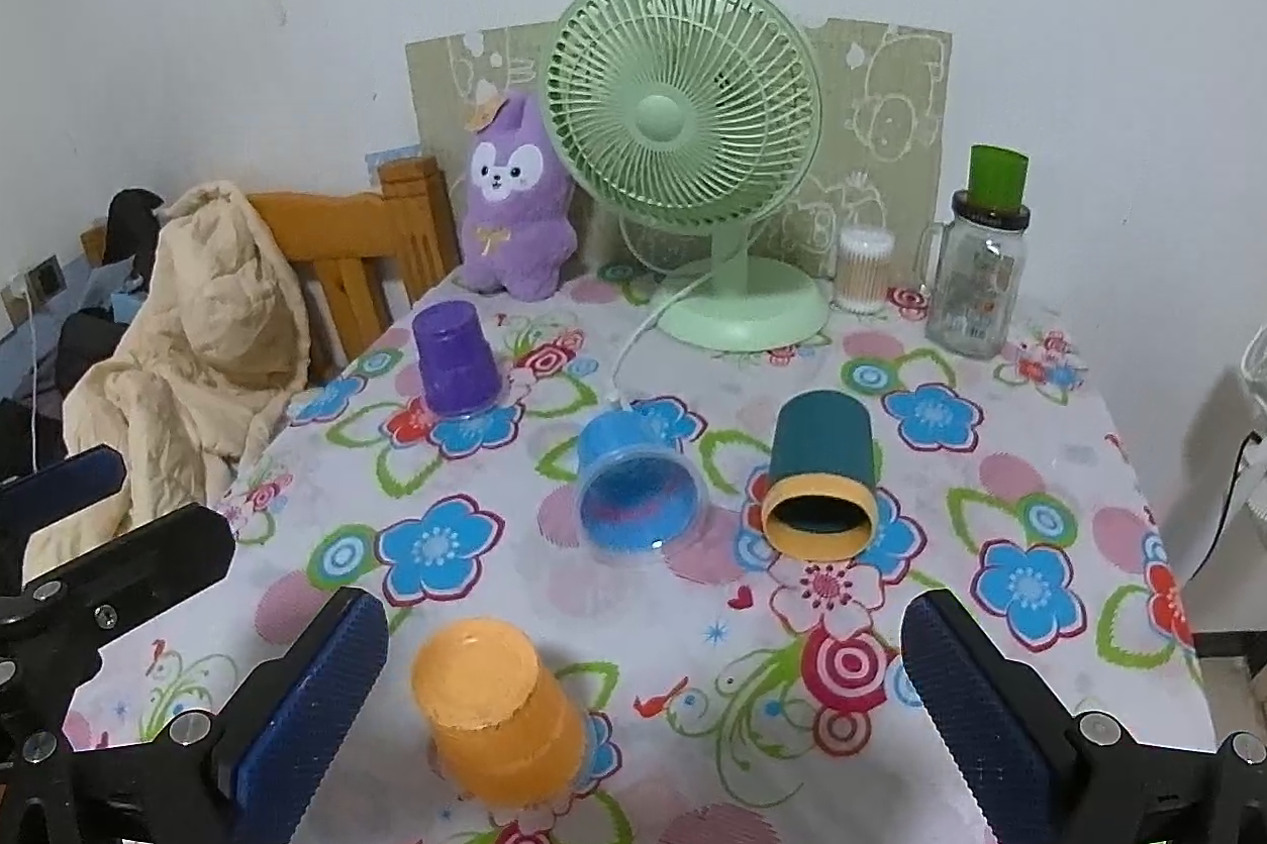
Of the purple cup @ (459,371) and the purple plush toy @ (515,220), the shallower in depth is the purple cup.
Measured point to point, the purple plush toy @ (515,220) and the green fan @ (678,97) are 27.2 cm apart.
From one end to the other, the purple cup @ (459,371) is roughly 9.3 cm.
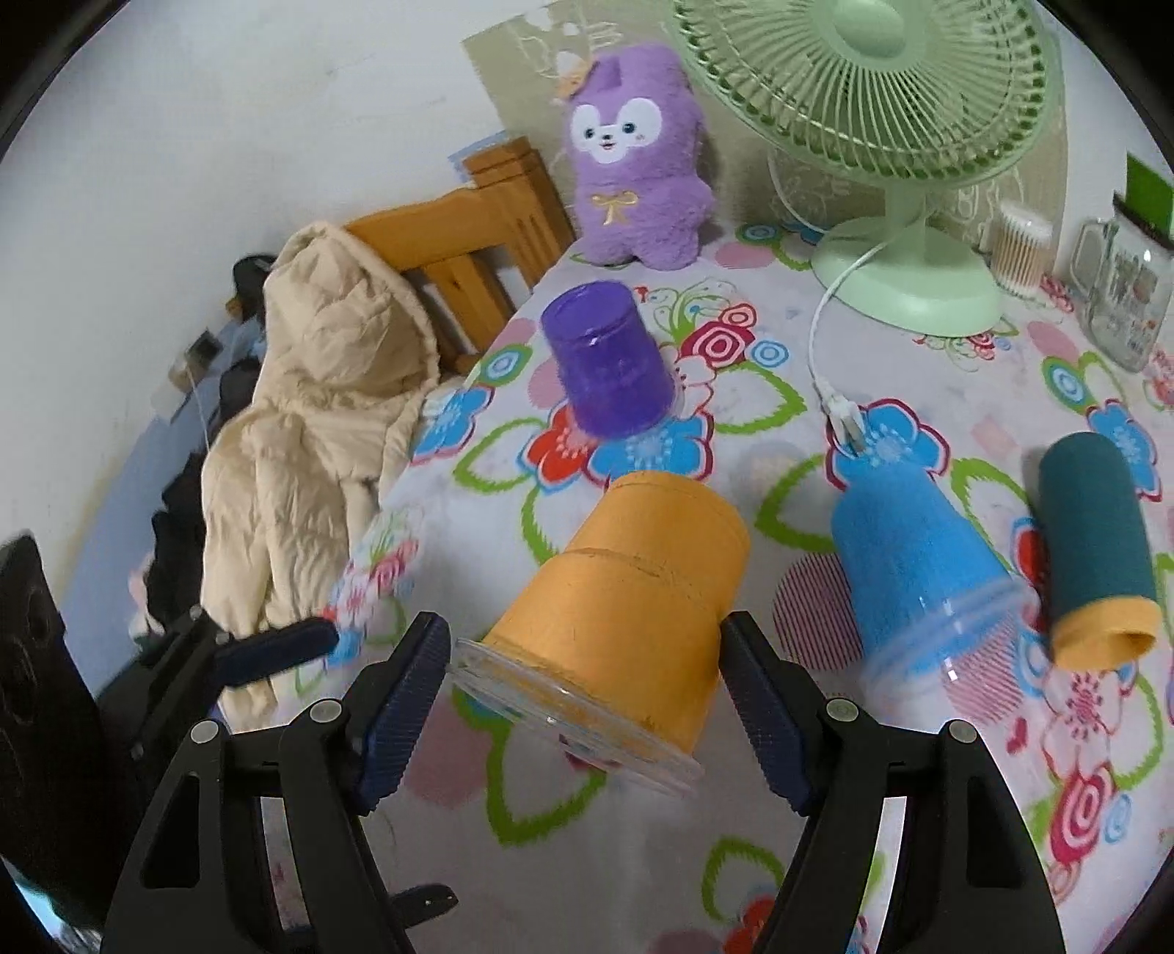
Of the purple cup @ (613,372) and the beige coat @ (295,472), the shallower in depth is the purple cup.
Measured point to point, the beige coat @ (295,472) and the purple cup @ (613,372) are 38.8 cm apart.
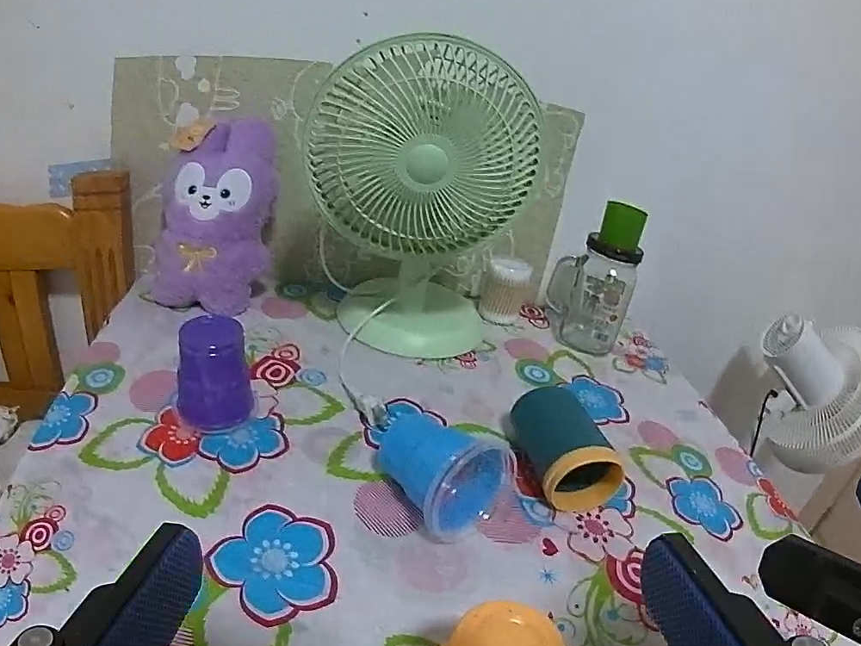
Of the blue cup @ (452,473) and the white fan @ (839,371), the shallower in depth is the blue cup.
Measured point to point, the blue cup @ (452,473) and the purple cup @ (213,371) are 19.7 cm apart.
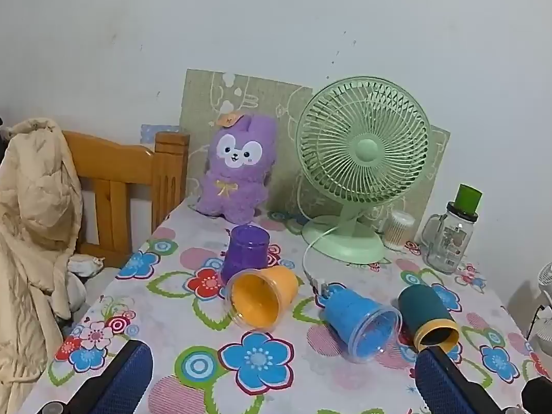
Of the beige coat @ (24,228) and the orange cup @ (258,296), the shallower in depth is the orange cup.
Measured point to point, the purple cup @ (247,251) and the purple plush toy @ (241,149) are 26.6 cm apart.
